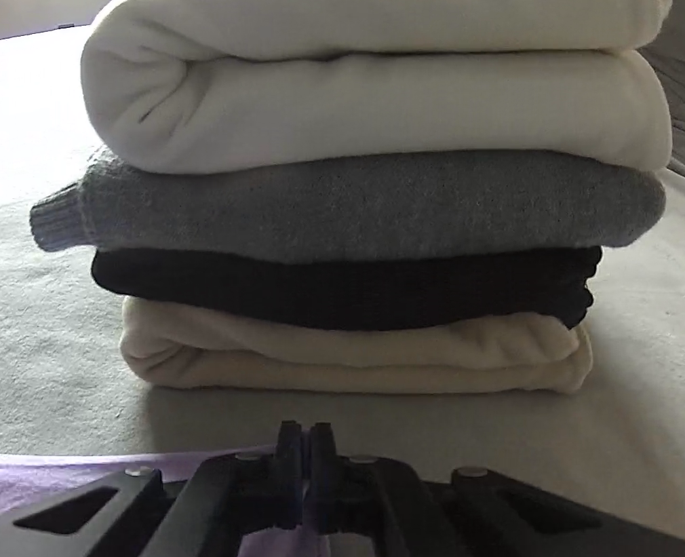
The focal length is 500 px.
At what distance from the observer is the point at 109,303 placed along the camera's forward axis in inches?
9.18

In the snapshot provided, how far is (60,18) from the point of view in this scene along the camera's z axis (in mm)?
1915

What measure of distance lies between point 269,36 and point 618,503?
0.653 ft

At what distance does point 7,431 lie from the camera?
0.165 meters

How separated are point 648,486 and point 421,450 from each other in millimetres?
99

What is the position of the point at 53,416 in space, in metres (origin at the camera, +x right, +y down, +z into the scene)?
(-0.116, 0.055, 0.175)

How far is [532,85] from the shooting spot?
13.0 centimetres

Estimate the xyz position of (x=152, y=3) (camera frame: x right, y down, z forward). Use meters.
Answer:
(-0.047, -0.072, 0.109)

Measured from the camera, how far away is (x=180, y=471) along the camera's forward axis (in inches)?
6.35

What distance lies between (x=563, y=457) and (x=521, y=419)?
2.5 cm

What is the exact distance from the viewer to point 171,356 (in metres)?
0.188

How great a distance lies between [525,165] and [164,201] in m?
0.108

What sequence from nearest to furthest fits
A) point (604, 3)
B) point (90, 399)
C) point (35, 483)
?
point (604, 3) < point (35, 483) < point (90, 399)

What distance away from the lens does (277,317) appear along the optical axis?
17.2 centimetres

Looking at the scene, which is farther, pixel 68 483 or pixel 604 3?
pixel 68 483

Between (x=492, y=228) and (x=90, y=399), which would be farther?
(x=90, y=399)

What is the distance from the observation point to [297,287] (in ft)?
0.542

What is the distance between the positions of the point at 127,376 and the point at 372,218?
0.126 m

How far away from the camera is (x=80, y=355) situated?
0.667 feet

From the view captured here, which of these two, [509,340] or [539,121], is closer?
[539,121]

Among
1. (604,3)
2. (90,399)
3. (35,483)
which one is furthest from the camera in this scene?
(90,399)

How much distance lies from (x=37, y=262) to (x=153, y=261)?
0.482 feet

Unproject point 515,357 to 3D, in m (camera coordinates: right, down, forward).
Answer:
(0.066, 0.029, 0.181)
